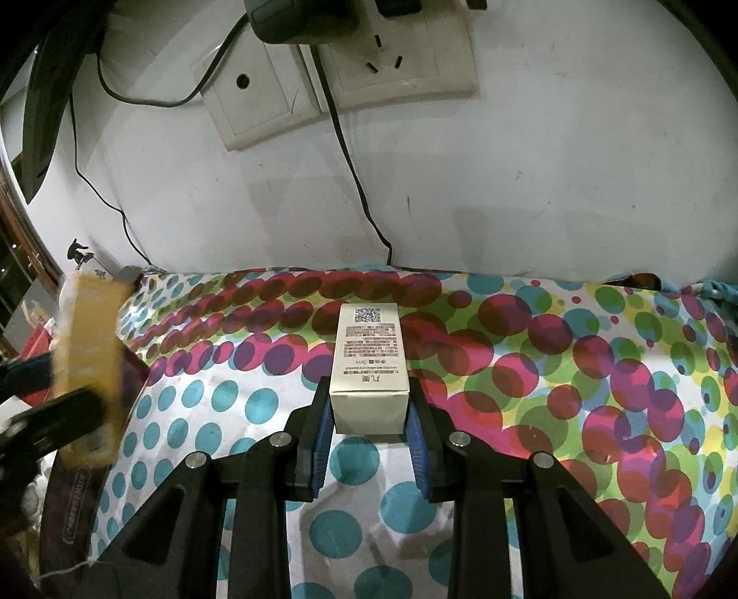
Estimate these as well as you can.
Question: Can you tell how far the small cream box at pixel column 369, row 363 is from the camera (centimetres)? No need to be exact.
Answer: It's roughly 11 cm from the lens.

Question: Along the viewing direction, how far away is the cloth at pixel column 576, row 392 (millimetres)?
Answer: The camera is 107 mm from the cloth at pixel column 576, row 392.

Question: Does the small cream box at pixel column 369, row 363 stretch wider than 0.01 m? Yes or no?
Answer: Yes.

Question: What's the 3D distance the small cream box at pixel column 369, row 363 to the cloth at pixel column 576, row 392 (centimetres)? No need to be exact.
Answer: About 10 cm, straight-line.

